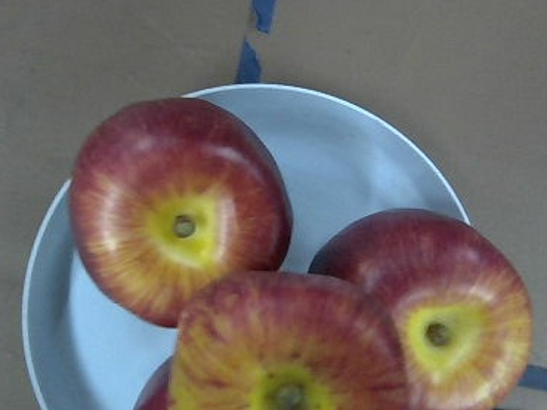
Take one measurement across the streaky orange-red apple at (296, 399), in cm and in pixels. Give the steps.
Actual size ≈ 5.6 cm
Endpoints: (170, 399), (407, 399)
Size in the image = 407 - 170 = 237 px
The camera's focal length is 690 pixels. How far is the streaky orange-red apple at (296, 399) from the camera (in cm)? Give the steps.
Distance = focal length * actual size / size in the image = 690 * 5.6 / 237 = 16.3 cm
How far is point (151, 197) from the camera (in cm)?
20.8
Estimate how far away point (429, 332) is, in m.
0.223
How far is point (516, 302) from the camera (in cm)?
22.2
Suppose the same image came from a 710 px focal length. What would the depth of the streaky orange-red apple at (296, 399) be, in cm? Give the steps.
Distance = focal length * actual size / size in the image = 710 * 5.6 / 237 = 16.8 cm
